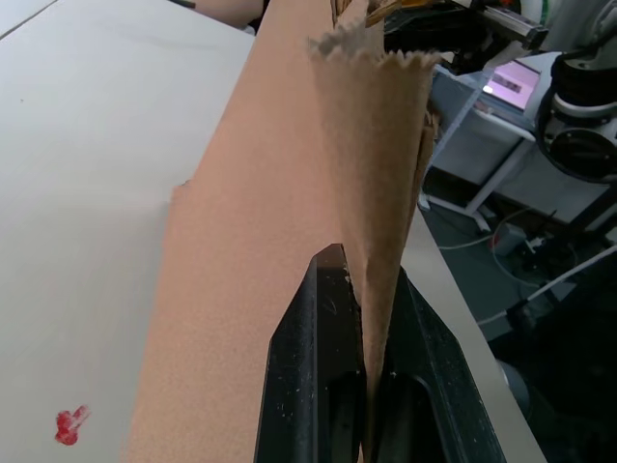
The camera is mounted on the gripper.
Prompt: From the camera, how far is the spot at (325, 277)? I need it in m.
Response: About 0.072 meters

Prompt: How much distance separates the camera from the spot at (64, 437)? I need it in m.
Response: About 0.136 meters

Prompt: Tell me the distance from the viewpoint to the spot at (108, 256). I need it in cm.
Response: About 19.1 centimeters

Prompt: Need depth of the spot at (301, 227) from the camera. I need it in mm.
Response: About 112 millimeters

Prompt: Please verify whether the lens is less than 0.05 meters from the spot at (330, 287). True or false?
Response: False

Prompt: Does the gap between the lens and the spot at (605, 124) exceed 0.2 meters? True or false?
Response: True

